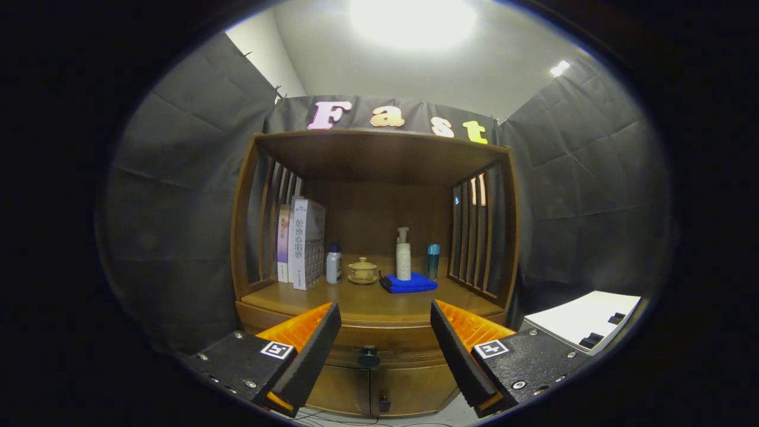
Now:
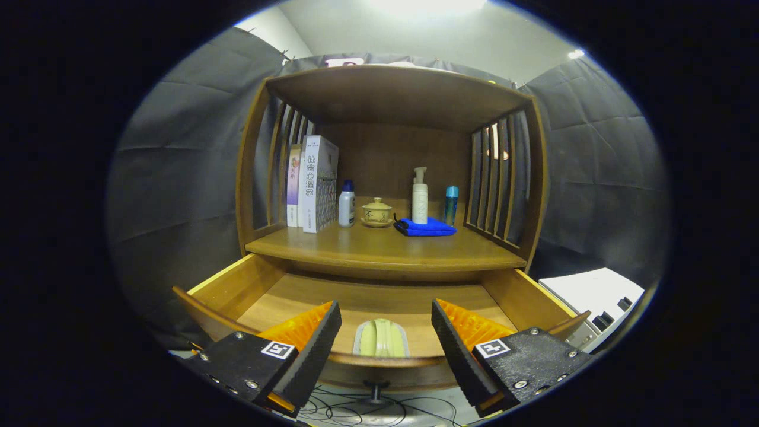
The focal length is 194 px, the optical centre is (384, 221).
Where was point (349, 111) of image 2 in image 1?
[335, 171]
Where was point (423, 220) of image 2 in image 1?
[407, 277]
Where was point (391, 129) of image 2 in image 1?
[374, 187]
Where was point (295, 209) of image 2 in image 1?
[285, 267]
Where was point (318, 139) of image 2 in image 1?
[305, 203]
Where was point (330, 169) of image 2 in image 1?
[317, 231]
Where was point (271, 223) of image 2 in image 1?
[263, 279]
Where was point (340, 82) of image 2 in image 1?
[325, 146]
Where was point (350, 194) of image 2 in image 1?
[336, 255]
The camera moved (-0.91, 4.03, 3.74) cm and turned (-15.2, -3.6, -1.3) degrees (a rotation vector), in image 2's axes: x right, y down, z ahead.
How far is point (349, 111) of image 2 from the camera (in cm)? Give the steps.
Same point in image 1: (335, 171)
Lens distortion: too large to triangulate
Depth by eye ≈ 45.9 cm
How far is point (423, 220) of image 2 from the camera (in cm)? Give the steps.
Same point in image 1: (407, 277)
Lens distortion: too large to triangulate
Depth by eye ≈ 53.2 cm
